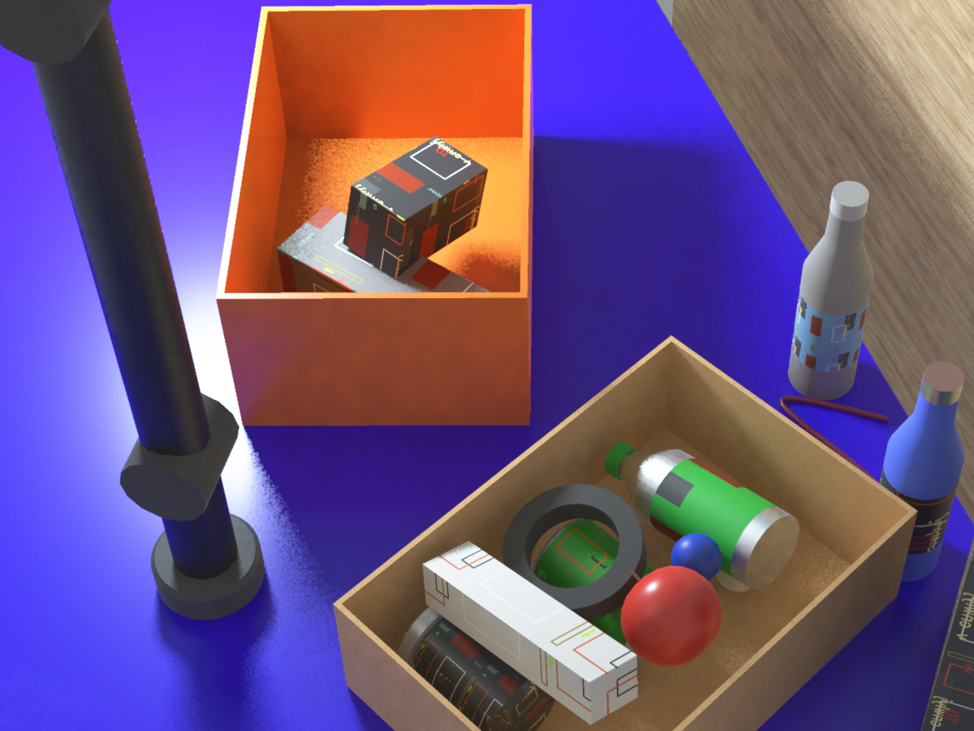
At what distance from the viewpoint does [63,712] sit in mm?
1521

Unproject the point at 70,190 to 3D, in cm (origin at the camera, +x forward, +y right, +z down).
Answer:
(123.5, -27.2, -11.4)

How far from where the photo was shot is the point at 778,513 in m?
1.49

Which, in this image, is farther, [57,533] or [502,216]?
[502,216]

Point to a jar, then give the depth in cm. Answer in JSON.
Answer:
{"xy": [472, 676], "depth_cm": 144.3}

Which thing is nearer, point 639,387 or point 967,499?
point 639,387

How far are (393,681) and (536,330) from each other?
448mm

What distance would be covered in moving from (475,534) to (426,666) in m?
0.12

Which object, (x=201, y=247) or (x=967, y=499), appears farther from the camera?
(x=967, y=499)

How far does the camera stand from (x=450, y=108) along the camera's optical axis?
6.263 feet

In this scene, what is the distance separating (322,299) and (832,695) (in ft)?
1.73

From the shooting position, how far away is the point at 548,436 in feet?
5.04

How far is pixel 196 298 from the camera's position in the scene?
1810 mm

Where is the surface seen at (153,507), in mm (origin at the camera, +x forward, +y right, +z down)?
(1470, -259, 110)

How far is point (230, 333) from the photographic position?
1611mm

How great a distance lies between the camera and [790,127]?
2725 mm

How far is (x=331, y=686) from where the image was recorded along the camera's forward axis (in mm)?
1529

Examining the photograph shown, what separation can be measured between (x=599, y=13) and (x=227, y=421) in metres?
0.80
